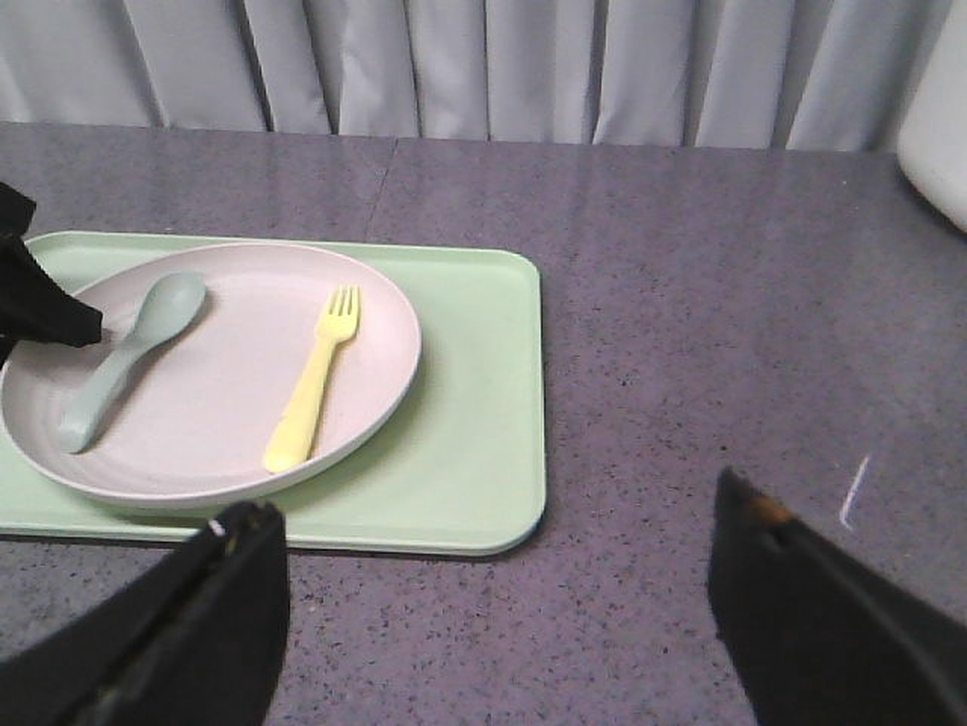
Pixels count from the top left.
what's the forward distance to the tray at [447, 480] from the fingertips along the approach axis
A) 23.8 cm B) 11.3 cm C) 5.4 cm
A
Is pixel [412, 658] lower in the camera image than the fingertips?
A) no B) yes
B
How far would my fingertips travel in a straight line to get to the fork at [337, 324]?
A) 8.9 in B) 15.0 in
B
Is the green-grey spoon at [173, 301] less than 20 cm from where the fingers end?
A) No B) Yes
A
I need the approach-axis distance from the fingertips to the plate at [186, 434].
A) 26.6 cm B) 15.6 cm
A
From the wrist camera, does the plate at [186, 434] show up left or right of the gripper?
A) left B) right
A
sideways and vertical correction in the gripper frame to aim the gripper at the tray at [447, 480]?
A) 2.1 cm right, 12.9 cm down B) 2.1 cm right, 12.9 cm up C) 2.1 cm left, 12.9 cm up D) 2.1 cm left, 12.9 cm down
D
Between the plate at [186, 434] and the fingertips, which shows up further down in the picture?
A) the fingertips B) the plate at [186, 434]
A
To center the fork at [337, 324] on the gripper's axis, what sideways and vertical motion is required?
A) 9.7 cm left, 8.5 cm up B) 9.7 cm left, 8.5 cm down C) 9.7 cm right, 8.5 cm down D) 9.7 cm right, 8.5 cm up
B
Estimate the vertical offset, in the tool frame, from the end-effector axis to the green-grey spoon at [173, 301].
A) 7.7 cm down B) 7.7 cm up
A
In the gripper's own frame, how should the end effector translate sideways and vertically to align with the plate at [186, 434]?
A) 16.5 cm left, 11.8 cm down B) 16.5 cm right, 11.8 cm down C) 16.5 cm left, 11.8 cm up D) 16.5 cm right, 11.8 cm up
A
